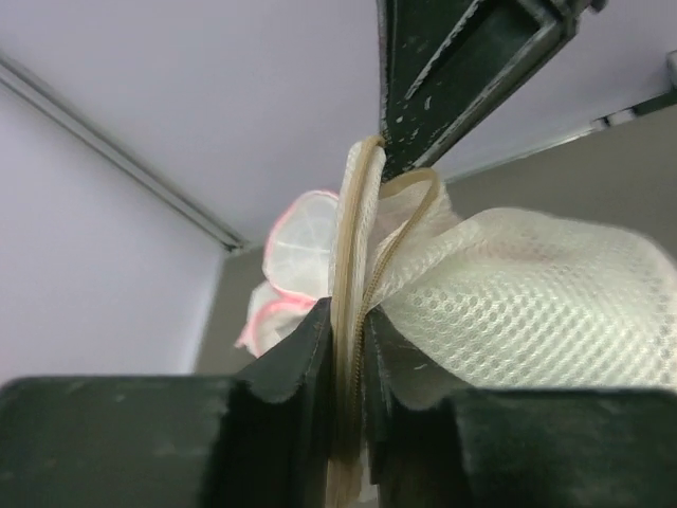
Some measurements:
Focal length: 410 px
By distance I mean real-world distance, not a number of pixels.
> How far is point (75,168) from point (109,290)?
18.9 cm.
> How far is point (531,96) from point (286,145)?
34.5 cm.
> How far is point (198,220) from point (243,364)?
30.5 cm.
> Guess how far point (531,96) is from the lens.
52.0 cm.
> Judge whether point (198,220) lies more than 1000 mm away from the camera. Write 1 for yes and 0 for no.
0
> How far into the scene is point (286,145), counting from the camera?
62.8 cm.
